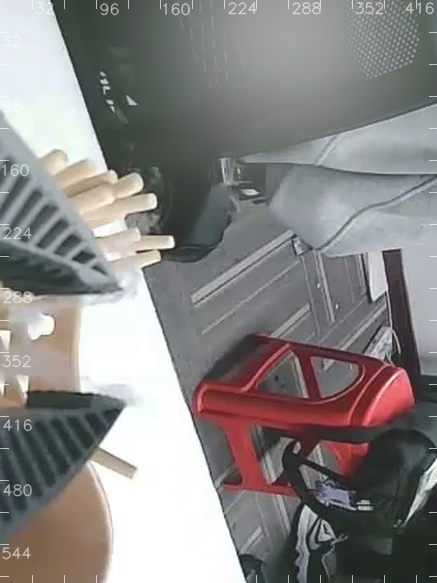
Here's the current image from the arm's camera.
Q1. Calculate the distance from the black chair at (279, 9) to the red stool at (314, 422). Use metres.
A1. 0.87 m

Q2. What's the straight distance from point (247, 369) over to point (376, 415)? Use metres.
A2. 0.35 m

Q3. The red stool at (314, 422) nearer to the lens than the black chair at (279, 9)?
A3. no

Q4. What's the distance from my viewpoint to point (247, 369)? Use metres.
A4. 1.47 m

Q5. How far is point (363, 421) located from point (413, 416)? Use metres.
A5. 0.13 m

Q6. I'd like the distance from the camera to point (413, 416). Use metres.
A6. 1.25 m

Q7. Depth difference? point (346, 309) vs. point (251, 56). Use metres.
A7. 1.32 m

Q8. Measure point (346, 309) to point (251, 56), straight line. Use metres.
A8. 1.39 m

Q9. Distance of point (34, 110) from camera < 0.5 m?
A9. yes

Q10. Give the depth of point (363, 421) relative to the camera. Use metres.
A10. 1.19 m

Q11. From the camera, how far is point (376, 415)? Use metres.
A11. 1.22 m

